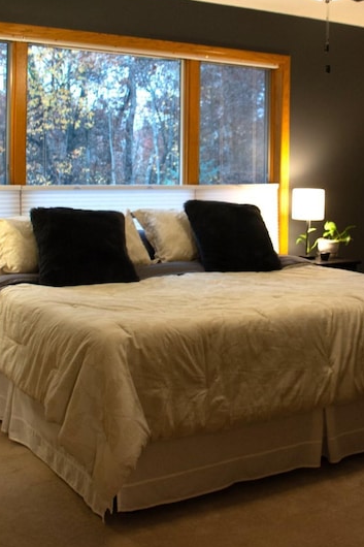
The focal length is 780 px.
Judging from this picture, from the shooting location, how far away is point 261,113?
5933mm

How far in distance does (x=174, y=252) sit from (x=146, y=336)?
5.79 feet

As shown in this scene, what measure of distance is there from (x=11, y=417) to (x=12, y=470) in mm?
408

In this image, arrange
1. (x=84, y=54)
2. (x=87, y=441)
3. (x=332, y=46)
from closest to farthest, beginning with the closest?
(x=87, y=441) < (x=84, y=54) < (x=332, y=46)

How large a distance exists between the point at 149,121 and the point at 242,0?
43.2 inches

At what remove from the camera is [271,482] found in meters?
3.33

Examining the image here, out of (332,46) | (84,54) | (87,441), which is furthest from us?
(332,46)

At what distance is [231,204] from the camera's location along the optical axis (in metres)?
4.84

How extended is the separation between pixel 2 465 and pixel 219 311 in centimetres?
115

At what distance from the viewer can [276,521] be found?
296 centimetres

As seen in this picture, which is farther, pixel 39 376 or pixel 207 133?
pixel 207 133

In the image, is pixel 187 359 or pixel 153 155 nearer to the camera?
pixel 187 359

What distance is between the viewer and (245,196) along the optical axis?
18.9ft

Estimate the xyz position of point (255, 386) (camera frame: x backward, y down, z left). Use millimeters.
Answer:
(-3154, 448, -295)

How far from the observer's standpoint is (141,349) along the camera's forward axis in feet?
9.59

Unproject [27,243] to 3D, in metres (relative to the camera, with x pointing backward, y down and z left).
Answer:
(-4.30, -0.17, 0.84)

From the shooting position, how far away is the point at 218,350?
309cm

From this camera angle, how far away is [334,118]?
615 cm

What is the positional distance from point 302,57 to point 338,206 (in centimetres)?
125

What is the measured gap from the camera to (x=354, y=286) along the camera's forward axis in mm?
3927

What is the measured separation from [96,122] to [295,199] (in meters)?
1.57

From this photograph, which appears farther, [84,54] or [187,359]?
[84,54]

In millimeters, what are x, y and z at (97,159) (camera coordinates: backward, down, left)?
(-5237, -771, 571)
